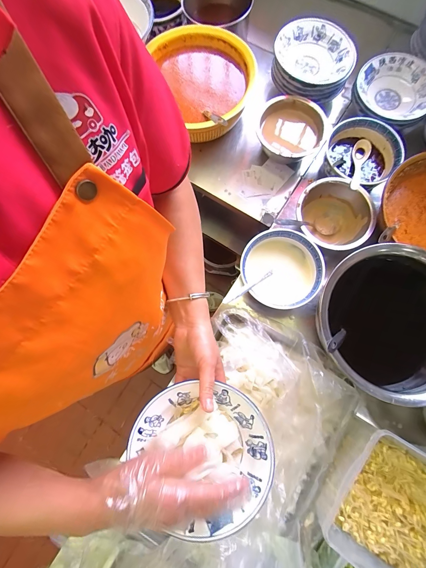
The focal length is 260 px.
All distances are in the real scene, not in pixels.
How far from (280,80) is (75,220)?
768 mm

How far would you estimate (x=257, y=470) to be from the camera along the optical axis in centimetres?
37.0

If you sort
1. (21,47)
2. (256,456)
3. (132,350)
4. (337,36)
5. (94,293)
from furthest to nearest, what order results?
1. (337,36)
2. (256,456)
3. (132,350)
4. (94,293)
5. (21,47)

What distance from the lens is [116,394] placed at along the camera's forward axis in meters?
1.51

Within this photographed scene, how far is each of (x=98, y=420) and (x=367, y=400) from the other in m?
1.28

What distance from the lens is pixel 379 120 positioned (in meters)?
0.68

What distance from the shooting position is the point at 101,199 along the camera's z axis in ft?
0.62

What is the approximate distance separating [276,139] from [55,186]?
0.72m

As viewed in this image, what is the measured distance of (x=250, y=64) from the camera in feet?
2.15

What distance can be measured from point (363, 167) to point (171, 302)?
2.139 ft

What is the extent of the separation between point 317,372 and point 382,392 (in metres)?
0.12

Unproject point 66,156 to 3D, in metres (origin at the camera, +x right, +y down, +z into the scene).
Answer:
(-0.094, -0.082, 0.170)

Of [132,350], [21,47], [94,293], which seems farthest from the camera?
[132,350]

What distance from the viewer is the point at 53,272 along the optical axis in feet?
0.60

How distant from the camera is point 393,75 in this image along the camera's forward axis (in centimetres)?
71.7

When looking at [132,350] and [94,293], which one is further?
[132,350]

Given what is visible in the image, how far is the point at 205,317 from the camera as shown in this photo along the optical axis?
40.9 cm

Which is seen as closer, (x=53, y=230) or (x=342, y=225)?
(x=53, y=230)

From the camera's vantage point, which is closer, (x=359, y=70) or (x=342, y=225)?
(x=342, y=225)

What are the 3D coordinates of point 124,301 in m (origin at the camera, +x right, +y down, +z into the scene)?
(-0.081, 0.016, 0.242)

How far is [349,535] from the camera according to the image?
1.689 ft

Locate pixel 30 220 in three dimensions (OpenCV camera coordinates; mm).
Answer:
(-116, -41, 168)

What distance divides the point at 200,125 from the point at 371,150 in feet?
1.50
